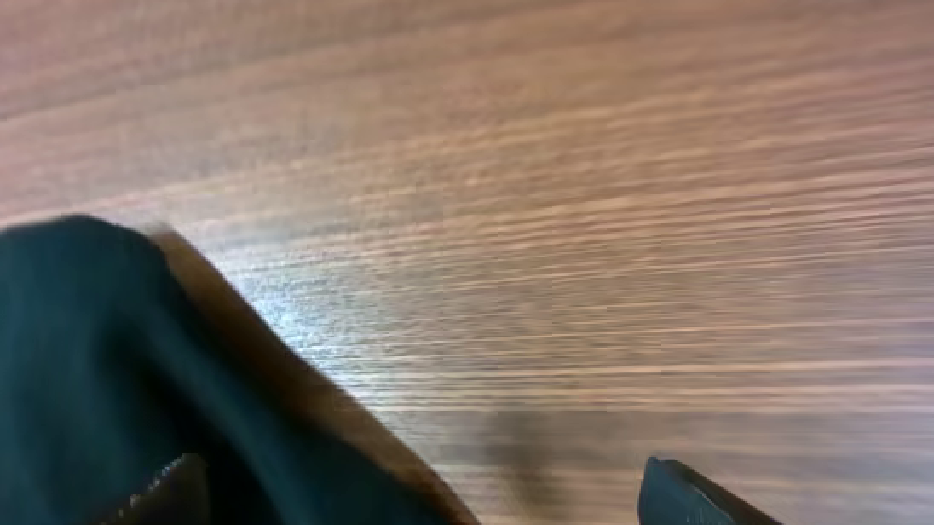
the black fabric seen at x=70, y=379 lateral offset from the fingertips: left 12.6 centimetres
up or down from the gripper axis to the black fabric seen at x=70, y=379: down
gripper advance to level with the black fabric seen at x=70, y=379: 8.3 centimetres
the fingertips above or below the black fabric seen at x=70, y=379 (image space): below
